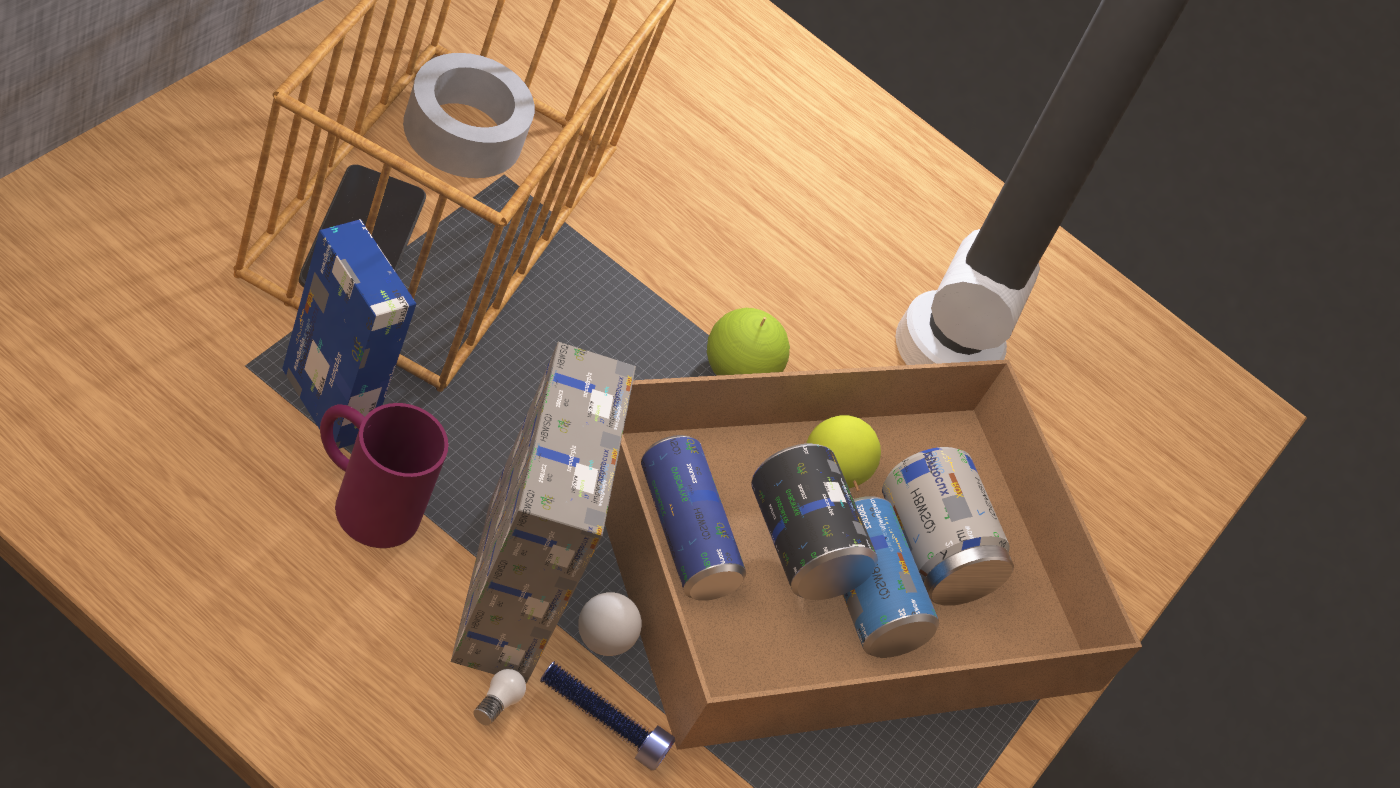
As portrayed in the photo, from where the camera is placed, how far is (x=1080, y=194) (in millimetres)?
3160

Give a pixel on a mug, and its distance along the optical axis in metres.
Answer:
[378, 490], 1.556 metres

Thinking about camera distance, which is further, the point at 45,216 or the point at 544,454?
the point at 45,216

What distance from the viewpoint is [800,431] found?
5.986ft

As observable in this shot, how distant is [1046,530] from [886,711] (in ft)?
0.856

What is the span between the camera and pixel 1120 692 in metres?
2.590

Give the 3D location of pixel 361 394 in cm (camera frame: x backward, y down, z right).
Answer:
(-160.7, 0.0, -26.5)

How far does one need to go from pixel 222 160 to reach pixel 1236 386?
1.007 metres

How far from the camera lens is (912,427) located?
187.1 centimetres

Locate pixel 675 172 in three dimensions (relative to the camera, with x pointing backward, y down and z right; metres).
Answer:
(-1.979, -0.214, -0.024)

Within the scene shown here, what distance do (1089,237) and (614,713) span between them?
5.715 feet

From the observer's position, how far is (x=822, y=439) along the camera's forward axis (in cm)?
175.7

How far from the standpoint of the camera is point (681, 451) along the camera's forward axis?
169.8 centimetres

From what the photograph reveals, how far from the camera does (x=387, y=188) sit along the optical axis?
1835 millimetres

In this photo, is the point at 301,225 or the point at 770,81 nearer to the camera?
the point at 301,225

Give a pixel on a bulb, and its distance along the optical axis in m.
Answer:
(500, 695), 1.543 m

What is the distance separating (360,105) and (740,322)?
393 mm

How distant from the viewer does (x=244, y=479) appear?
1.613m

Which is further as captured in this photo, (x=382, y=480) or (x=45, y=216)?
(x=45, y=216)
